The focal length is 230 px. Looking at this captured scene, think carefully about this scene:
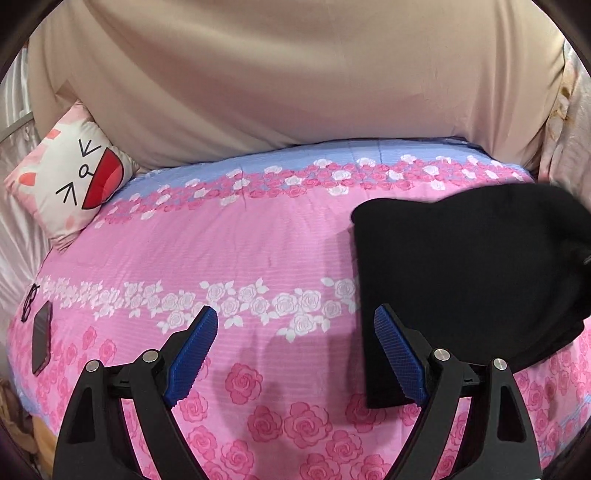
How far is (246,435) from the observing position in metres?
0.140

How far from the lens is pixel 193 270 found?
11.44 inches

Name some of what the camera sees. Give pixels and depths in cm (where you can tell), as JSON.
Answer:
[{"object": "dark phone", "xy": [41, 336]}, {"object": "black pants", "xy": [462, 266]}, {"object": "pink rose bedspread", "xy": [229, 258], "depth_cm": 29.9}, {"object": "cat-face pillow", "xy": [70, 181]}, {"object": "beige curtain", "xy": [295, 82], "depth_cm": 36.8}]

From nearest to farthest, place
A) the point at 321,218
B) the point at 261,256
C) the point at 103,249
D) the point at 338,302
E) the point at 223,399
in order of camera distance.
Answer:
the point at 223,399 < the point at 338,302 < the point at 261,256 < the point at 321,218 < the point at 103,249

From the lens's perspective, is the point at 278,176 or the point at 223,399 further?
the point at 278,176

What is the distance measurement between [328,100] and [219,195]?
30.3 centimetres

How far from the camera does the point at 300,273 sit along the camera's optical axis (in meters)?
0.266

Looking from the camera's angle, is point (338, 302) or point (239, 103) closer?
point (338, 302)

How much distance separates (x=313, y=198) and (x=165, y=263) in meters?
0.264

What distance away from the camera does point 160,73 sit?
0.338 metres

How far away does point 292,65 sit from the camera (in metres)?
0.339

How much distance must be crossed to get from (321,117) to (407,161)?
0.728 feet

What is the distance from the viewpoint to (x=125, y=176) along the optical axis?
0.597 meters

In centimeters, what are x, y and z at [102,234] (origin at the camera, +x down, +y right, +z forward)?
(-3.4, -52.7, 46.1)

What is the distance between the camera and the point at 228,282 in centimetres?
26.9

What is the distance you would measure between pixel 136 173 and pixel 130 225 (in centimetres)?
34.1

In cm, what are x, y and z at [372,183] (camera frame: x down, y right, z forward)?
(-12.2, 14.7, 41.2)

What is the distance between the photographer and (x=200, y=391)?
0.567ft
